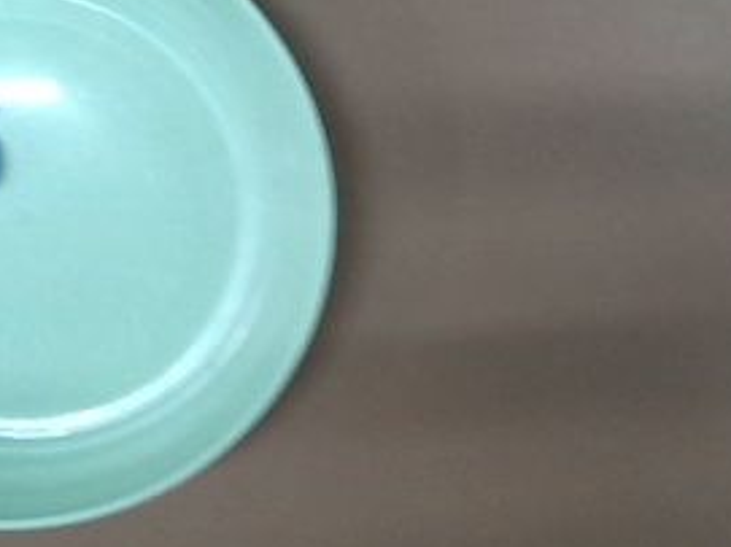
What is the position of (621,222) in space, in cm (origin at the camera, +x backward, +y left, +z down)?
(-37.1, -9.3, -1.9)

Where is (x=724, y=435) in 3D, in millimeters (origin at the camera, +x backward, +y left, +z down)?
(-389, -137, 62)

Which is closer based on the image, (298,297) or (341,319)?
(298,297)

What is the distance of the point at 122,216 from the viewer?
350 millimetres

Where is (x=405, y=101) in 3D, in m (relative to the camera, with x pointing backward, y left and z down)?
(-0.356, -0.014, -0.059)

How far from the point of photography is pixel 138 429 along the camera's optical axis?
0.355 meters

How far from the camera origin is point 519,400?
1.243 ft

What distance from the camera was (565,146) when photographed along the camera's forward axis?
1.194 ft

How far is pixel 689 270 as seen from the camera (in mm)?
376

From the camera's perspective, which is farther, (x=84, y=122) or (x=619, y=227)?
(x=619, y=227)

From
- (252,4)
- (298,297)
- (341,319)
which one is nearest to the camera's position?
(252,4)

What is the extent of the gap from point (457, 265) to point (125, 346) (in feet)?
0.377

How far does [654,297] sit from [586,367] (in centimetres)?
3.6

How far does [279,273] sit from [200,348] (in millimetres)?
38

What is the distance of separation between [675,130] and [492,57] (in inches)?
2.84

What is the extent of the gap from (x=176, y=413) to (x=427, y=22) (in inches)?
6.10

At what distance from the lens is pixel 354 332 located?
1.210 ft

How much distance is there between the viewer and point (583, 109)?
36.2 cm

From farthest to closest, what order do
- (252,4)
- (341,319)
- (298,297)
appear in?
(341,319), (298,297), (252,4)

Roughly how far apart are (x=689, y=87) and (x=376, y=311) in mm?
137

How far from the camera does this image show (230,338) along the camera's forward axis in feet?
1.157

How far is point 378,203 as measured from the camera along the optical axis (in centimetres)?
36.2
